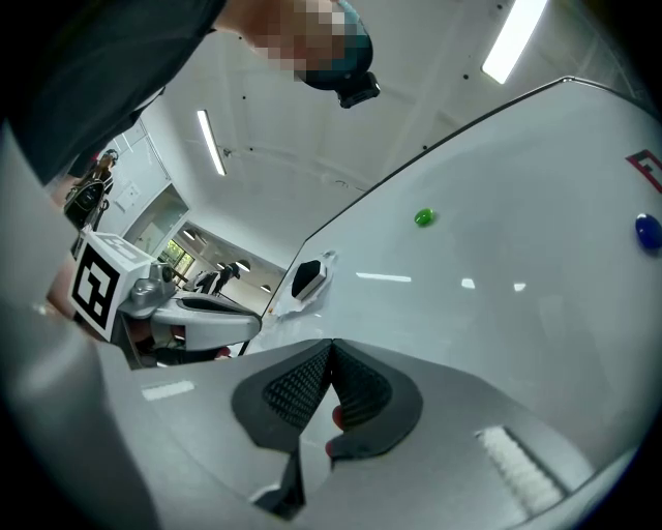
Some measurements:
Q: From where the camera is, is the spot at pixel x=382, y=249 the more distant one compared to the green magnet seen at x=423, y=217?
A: yes
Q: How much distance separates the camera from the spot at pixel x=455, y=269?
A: around 13.5 centimeters
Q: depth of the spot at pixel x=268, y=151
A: around 263.2 centimeters
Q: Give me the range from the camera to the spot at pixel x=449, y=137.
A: around 26.8 centimeters
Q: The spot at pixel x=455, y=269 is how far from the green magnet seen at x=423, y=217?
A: around 10.0 centimeters
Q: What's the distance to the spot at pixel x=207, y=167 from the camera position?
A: around 295.7 centimeters
